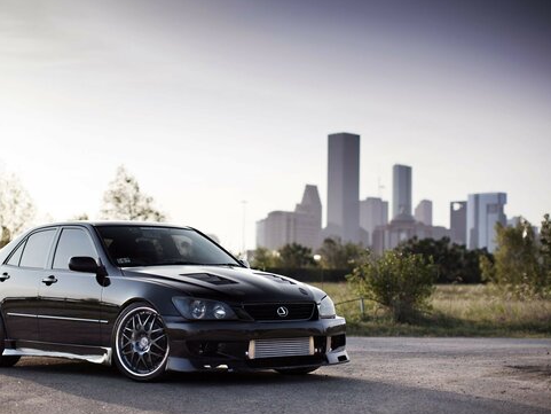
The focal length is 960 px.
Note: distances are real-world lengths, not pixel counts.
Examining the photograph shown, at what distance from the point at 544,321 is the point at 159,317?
53.1 feet

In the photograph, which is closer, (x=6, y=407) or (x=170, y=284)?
(x=6, y=407)

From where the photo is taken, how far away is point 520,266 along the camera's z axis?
60339mm

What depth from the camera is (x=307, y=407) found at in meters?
7.55

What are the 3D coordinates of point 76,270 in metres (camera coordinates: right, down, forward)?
(-2.05, 0.65, 9.82)

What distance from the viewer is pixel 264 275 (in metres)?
9.80

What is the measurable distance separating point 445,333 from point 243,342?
12612 mm

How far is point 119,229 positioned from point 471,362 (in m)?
4.57

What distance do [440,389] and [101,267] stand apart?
11.7ft

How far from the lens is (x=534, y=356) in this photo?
12.8 metres

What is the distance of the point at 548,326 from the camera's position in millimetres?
22624

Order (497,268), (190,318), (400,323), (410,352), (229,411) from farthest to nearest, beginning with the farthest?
1. (497,268)
2. (400,323)
3. (410,352)
4. (190,318)
5. (229,411)

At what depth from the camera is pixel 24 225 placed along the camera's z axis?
44.1m

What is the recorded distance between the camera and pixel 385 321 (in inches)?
884

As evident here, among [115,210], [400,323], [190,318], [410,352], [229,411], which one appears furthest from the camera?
[115,210]

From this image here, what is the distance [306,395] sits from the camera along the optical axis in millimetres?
8281

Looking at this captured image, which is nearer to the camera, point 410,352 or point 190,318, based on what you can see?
point 190,318

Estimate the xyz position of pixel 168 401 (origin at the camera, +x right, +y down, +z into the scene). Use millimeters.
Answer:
(-873, 1595, 7851)

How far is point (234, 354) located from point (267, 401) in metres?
1.06

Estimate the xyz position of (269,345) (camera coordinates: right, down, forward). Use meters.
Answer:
(-0.05, 1.29, 8.95)

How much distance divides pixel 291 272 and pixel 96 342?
62.3m

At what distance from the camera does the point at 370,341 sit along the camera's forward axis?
16.9 m

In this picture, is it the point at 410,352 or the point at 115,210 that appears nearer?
the point at 410,352
